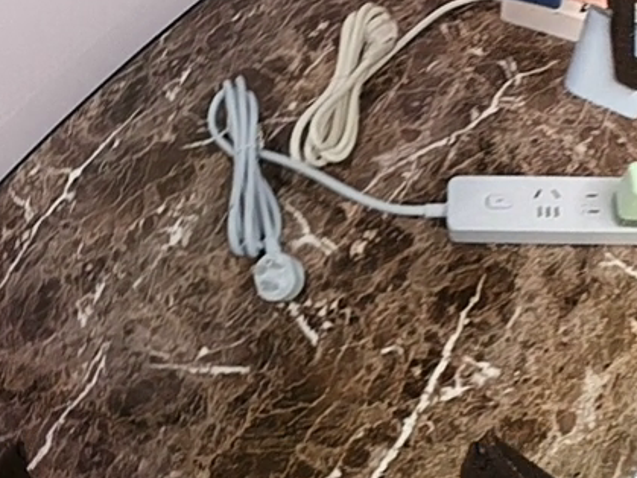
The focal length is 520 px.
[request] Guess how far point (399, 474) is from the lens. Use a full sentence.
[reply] Seen from the camera, point (399, 474) lies at a depth of 32.6 cm.
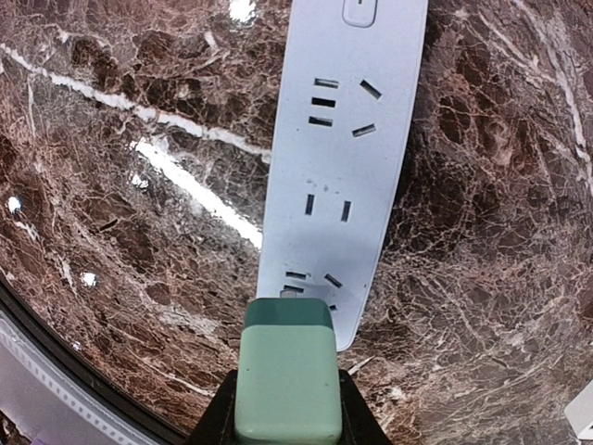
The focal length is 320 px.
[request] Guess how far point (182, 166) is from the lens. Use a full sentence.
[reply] Seen from the camera, point (182, 166) lies at a depth of 14.1 cm.
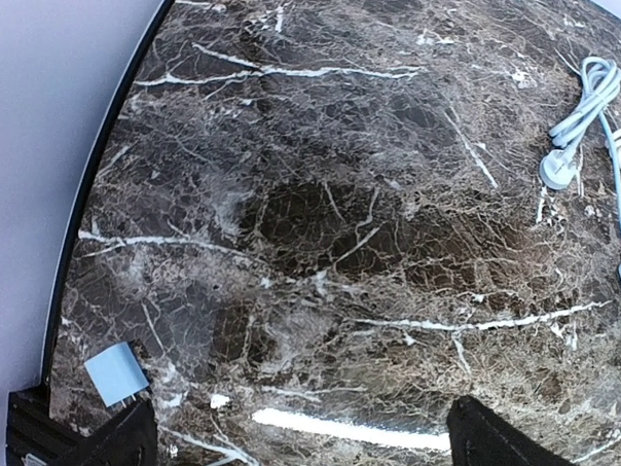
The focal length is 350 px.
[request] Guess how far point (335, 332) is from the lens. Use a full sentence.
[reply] Seen from the camera, point (335, 332) lies at a depth of 27.0 cm.
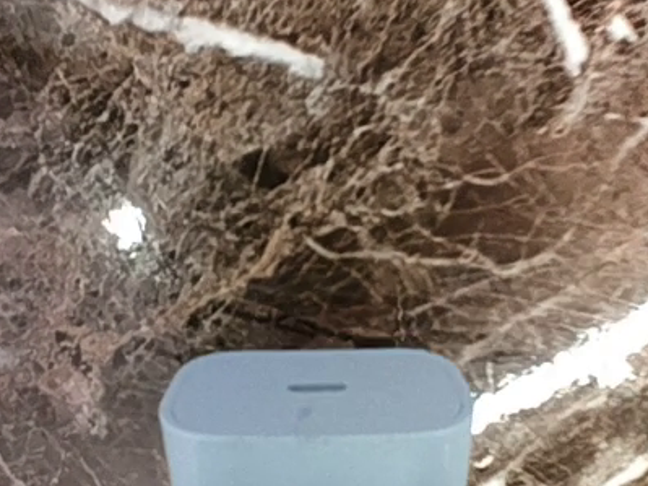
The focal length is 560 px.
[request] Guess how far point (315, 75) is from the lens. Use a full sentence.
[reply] Seen from the camera, point (315, 75) lies at a depth of 10.7 cm.
